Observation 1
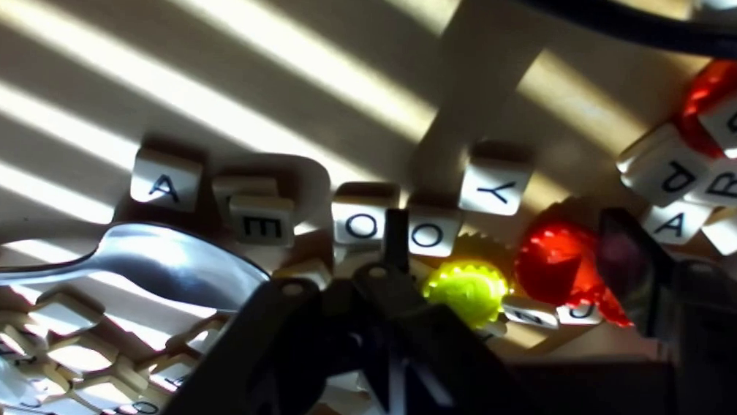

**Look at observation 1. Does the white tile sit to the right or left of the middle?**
left

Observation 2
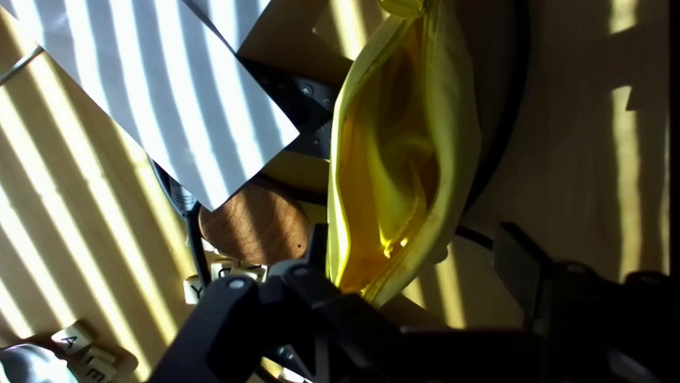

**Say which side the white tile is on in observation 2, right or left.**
left

